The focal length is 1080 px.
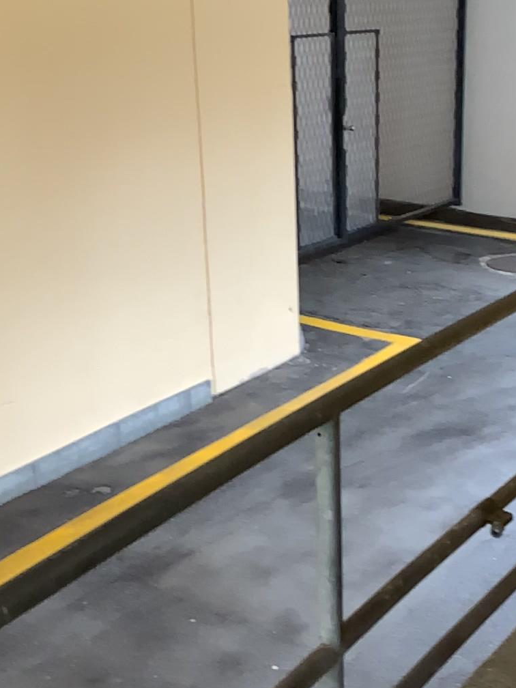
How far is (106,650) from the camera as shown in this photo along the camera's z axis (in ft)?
13.8

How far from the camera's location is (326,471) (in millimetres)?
1830

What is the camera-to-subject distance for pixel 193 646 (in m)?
4.24

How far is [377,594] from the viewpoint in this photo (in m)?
1.98
